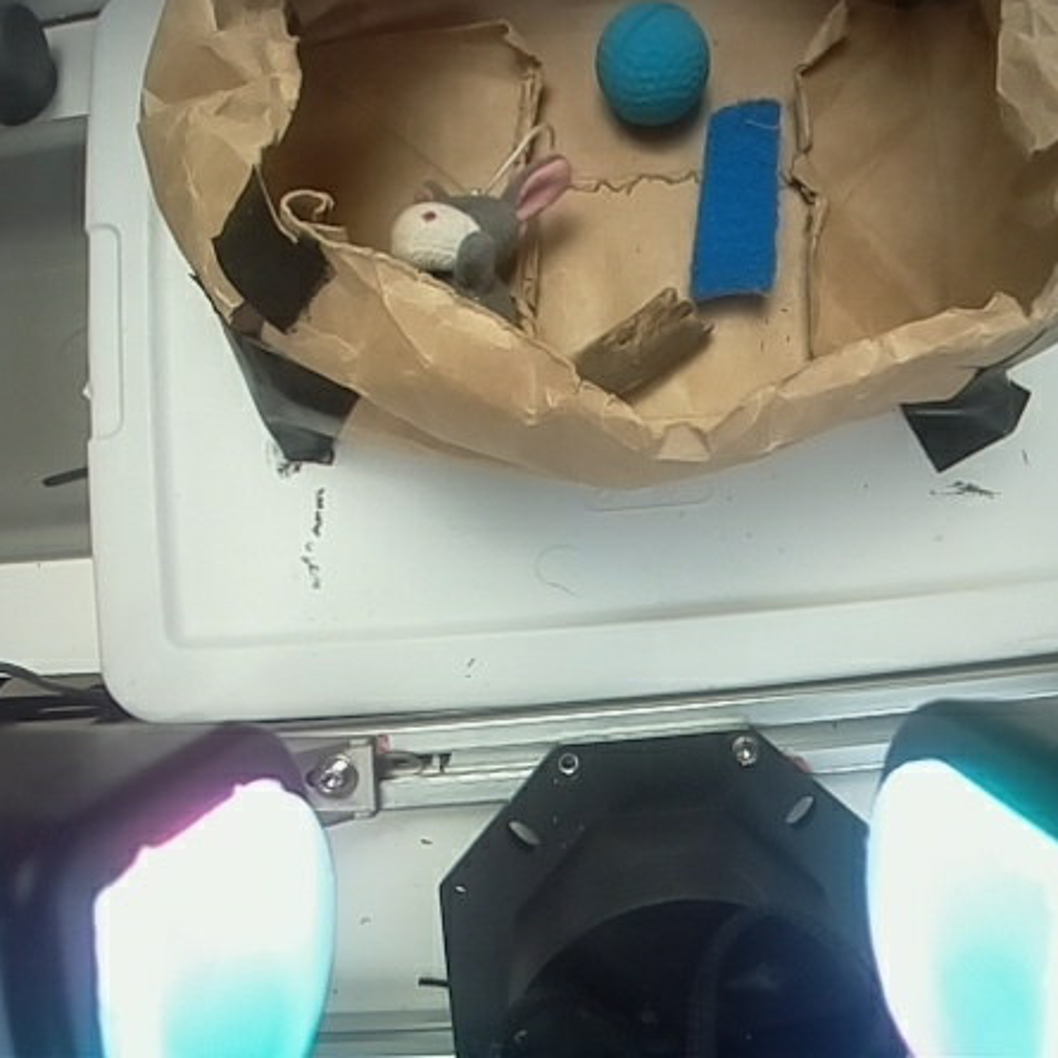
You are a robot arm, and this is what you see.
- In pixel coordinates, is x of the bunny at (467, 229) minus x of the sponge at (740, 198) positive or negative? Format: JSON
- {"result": "negative"}
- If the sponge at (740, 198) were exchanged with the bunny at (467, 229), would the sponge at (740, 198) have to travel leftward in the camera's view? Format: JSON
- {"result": "yes"}
